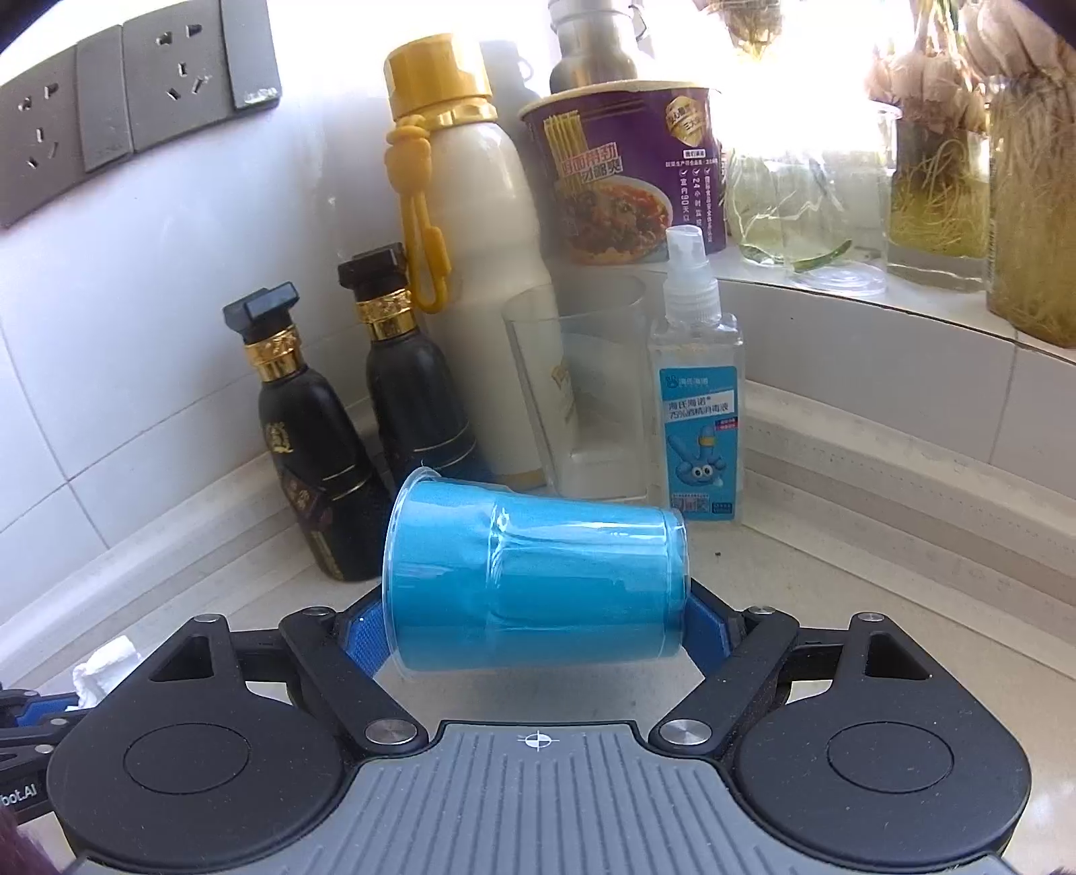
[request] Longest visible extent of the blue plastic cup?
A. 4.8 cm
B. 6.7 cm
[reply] B.
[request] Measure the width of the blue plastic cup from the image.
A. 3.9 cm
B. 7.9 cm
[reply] A.
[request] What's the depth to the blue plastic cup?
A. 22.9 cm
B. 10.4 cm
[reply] B.
